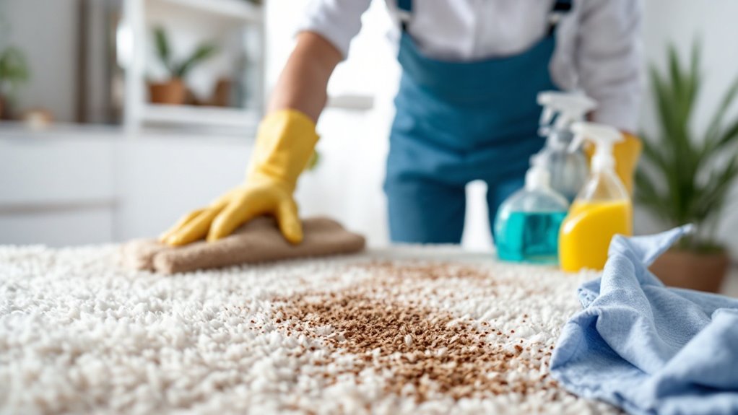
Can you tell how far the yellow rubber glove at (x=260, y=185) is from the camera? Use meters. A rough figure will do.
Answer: 1.2
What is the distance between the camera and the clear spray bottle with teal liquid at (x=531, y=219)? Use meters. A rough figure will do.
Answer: 1.2
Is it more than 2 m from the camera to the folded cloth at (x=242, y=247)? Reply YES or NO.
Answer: NO
